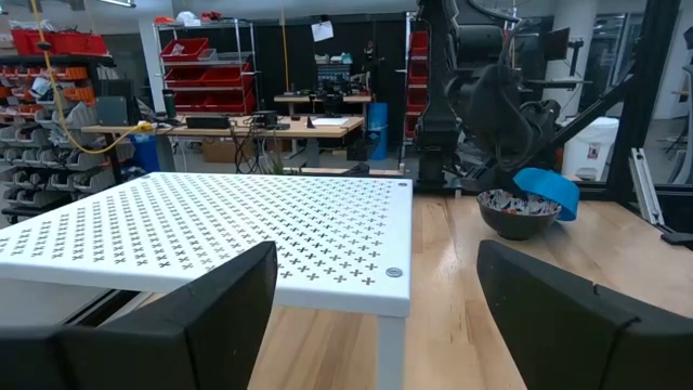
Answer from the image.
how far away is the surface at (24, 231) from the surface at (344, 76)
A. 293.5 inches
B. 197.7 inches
B
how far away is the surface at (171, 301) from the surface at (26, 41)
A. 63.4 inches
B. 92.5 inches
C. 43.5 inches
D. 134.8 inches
D
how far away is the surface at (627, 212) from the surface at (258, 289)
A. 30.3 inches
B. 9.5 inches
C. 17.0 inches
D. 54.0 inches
A
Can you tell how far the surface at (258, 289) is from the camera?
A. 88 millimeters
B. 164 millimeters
A
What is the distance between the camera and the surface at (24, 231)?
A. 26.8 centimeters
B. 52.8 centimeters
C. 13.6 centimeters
A
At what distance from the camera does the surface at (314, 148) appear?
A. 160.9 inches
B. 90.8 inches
B
